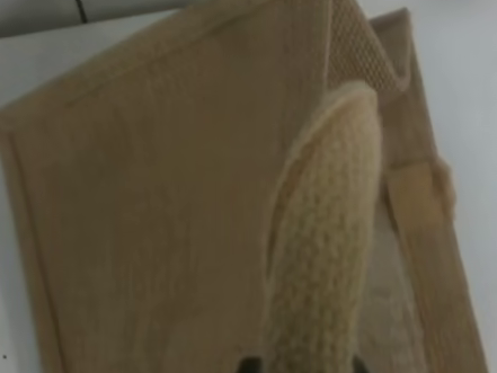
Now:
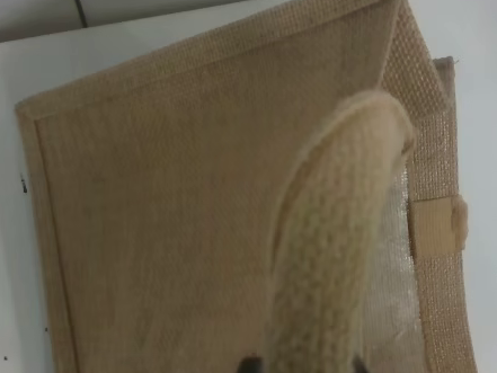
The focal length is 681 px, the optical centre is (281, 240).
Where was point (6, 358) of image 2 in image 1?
[4, 357]
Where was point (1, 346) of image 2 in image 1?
out of view
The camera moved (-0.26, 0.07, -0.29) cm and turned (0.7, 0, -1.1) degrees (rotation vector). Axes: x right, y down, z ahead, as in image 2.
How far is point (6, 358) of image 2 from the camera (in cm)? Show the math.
Match in image 1: (4, 357)
Lens distortion: small
Without the rotation = (4, 357) rotated by (-0.7, 0, 1.1) degrees = (1, 360)
Disparity in x = 1 − 6 = -5 px, too small to triangulate
Depth by eye ≈ 45.9 cm
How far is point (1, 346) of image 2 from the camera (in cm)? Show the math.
Match in image 1: out of view, so can't triangulate
Depth by eye ≈ 45.6 cm
